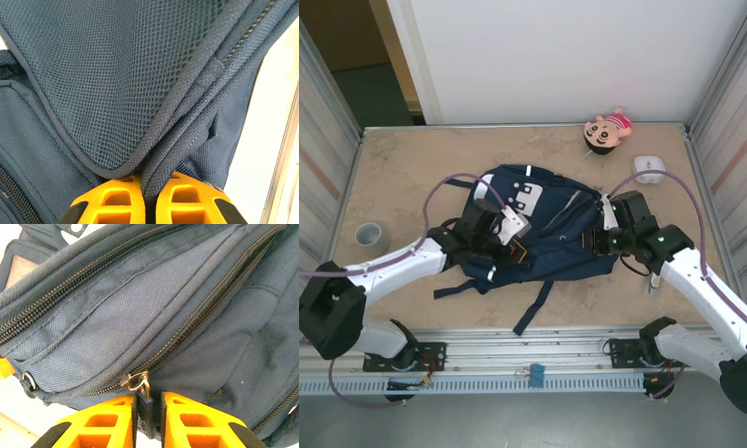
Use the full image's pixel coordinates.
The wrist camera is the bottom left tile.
How close are the fingertips to the metal slider near [135, 380], distance-wise? I need it in millimetres. Leave out the unit. 14
